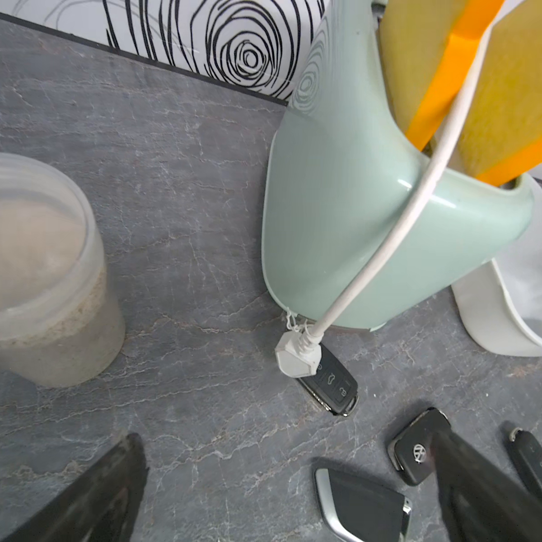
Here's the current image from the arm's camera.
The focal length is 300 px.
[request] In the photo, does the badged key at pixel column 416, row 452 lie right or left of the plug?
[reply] Right
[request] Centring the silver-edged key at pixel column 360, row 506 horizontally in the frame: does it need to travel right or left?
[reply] Left
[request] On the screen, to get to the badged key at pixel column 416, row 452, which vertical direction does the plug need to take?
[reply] Down
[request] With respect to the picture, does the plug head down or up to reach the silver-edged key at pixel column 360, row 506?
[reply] Down
